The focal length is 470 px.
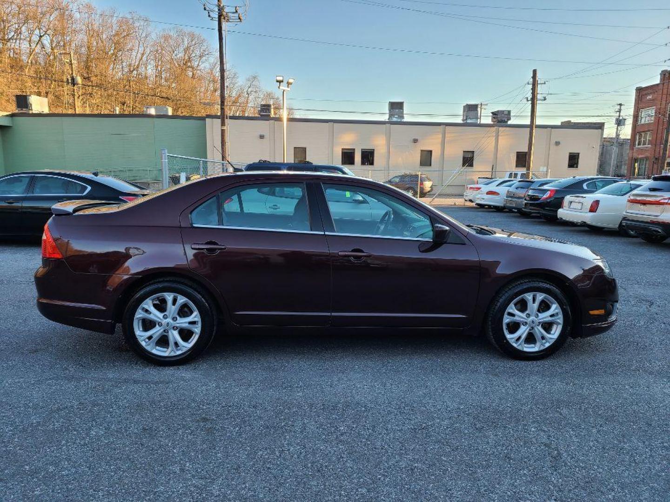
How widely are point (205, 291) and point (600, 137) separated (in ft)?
134

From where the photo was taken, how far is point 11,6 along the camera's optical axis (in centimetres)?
4084

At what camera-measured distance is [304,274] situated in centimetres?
377

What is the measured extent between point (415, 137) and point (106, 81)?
100 ft

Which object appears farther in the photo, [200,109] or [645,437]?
[200,109]

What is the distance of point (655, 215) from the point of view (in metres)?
9.52

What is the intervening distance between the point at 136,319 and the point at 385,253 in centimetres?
206

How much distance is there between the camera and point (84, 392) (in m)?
3.31

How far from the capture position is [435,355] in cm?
412

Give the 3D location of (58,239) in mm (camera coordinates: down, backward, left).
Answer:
(-92, -3766, 2228)

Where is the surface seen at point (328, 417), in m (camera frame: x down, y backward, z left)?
(1.08, -3.03, 0.04)

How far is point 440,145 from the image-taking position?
3600cm

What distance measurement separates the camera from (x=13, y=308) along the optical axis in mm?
5254

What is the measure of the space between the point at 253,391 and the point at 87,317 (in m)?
1.53

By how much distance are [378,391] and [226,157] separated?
20.0 meters

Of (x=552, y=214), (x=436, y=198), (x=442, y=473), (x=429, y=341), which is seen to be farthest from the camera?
(x=436, y=198)

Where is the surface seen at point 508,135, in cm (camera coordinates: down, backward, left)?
(-902, -3628, -1347)

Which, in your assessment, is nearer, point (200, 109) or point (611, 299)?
point (611, 299)

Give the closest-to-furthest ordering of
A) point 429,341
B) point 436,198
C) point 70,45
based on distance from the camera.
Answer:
1. point 429,341
2. point 436,198
3. point 70,45

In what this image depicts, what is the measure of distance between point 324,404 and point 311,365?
0.68m

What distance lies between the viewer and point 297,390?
341 cm

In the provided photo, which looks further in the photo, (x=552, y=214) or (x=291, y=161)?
(x=291, y=161)

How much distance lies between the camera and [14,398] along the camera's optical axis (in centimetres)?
319
